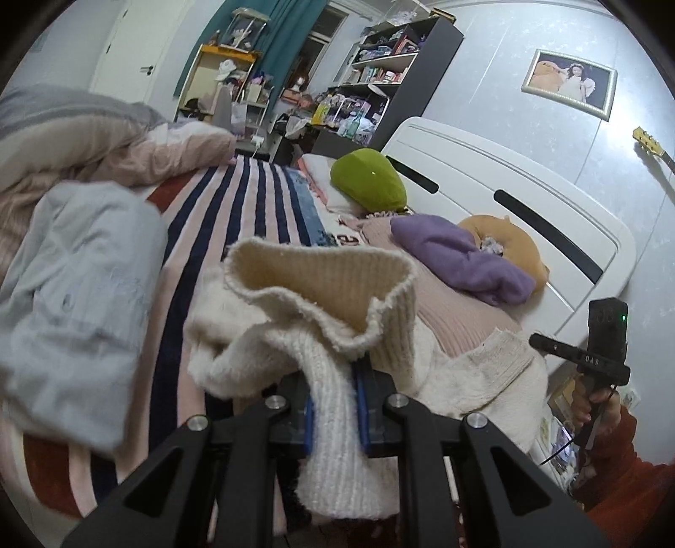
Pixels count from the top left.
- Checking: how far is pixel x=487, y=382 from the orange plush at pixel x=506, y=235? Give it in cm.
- 69.7 cm
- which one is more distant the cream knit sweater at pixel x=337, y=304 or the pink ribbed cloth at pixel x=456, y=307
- the pink ribbed cloth
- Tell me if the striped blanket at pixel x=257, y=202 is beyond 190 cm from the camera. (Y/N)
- N
